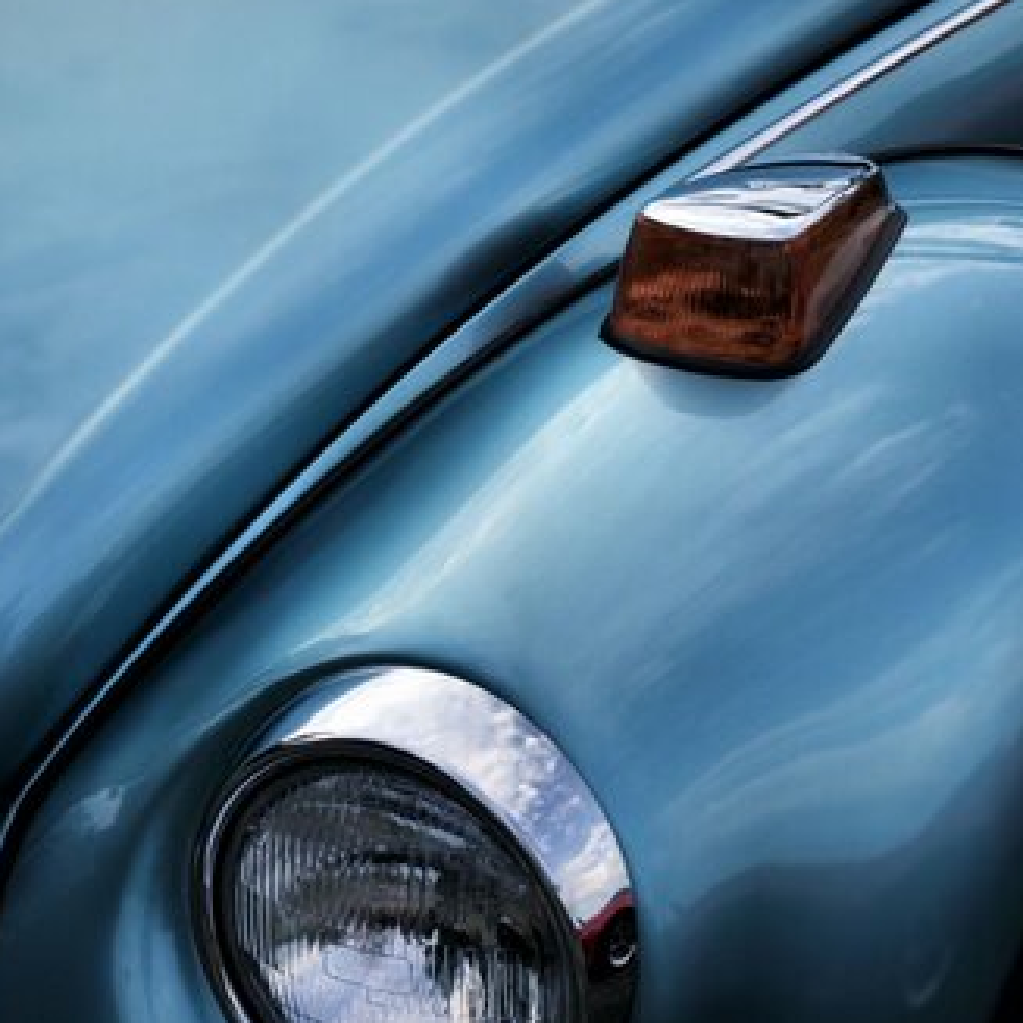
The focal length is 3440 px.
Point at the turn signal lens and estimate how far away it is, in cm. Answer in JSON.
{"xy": [752, 267], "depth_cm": 134.8}
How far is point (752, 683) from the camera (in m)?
1.27
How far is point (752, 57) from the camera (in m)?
1.50
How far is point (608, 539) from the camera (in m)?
1.31
